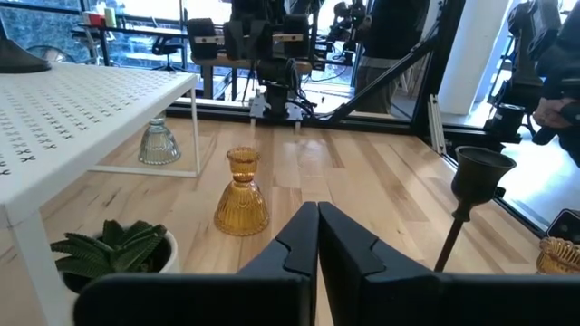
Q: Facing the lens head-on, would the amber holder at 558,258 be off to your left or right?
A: left
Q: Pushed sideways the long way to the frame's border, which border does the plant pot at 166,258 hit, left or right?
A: right
